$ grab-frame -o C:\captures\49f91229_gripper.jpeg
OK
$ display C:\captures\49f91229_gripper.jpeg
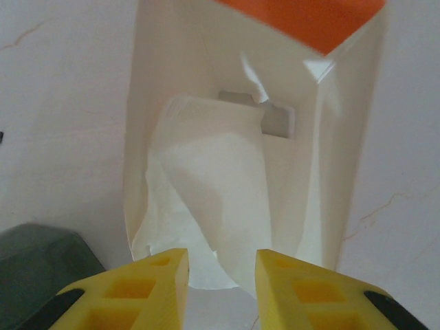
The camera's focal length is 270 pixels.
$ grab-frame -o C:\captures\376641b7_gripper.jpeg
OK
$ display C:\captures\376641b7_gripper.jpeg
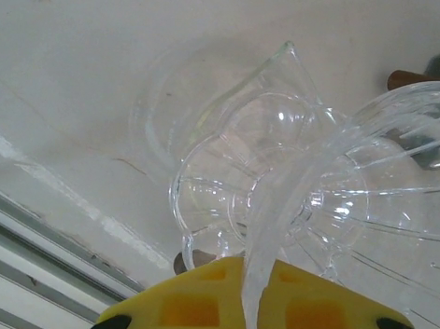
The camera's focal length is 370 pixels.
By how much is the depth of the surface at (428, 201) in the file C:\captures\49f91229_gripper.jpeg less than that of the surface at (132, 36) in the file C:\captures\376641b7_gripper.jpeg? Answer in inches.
1.8 inches

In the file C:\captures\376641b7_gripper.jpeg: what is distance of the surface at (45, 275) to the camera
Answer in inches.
around 10.7 inches

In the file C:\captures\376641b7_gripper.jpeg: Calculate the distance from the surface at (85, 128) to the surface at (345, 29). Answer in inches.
around 8.1 inches

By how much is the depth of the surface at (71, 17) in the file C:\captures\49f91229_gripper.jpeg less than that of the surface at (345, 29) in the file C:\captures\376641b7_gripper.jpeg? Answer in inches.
3.7 inches

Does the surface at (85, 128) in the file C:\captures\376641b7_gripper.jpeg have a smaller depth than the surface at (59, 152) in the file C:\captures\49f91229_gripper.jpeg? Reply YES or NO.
NO

